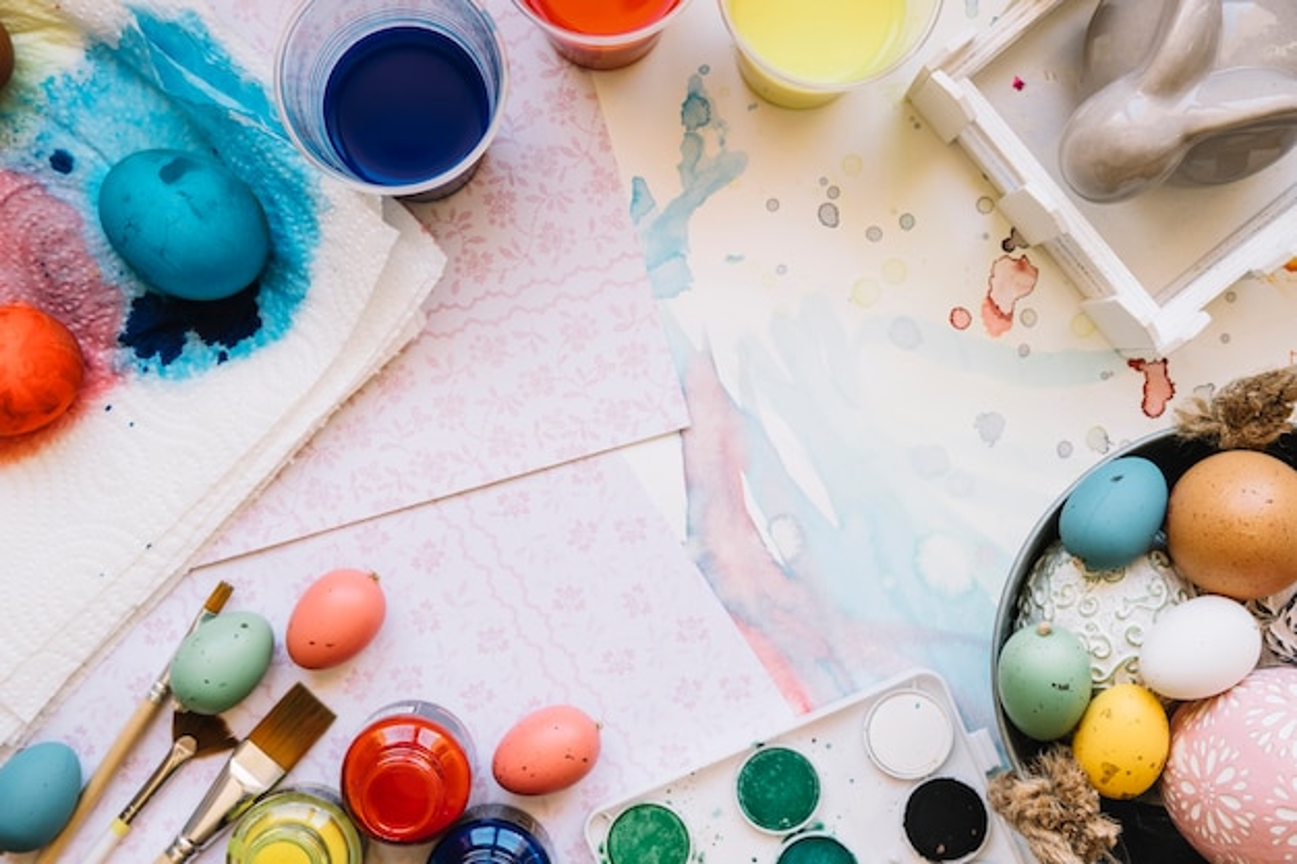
(1) How far is the spot at pixel (286, 384) from where the picture was taken?
Solution: 626 mm
(2) Please tell me the depth of the cream colored egg at (1103, 606) as seen from the camera.
Solution: 568 mm
(3) How far from the camera would you say the green egg at (1045, 680) is?
Solution: 551 mm
(4) what is distance of the plastic paint container at (409, 773) to the camera
Solution: 594 mm
(5) Checking: how far is the white egg at (1200, 649) from my camera right now?
Solution: 541 mm
(6) What's the z-distance of the yellow egg at (1123, 740) from the camera?
Solution: 550 mm
